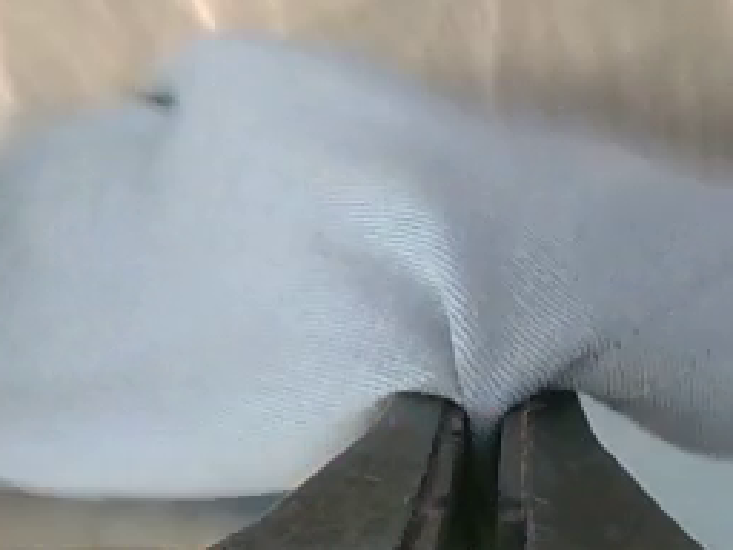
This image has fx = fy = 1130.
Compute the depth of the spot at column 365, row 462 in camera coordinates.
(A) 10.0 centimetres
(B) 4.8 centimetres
(A)
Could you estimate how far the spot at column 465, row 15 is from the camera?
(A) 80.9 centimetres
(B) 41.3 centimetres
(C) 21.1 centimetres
(B)
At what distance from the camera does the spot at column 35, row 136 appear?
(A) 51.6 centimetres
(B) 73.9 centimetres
(A)
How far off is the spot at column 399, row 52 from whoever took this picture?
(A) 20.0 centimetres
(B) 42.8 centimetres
(B)
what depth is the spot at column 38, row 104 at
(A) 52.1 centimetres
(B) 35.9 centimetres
(A)
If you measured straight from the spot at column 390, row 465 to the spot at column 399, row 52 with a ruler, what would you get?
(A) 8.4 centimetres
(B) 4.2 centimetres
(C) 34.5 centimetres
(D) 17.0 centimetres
(C)
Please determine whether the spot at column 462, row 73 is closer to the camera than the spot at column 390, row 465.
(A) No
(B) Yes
(A)
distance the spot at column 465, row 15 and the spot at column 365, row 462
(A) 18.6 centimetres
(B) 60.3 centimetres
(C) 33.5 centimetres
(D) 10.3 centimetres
(C)
